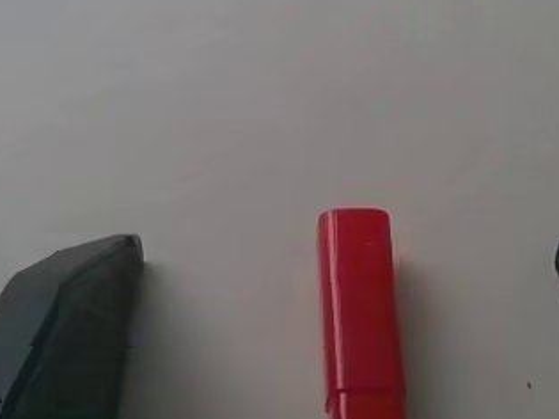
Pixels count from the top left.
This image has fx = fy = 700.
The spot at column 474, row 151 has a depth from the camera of 11.6 cm.
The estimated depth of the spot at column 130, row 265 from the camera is 10.0 cm.
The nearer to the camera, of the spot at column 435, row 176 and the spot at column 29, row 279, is the spot at column 29, row 279.
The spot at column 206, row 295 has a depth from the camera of 10.2 cm.
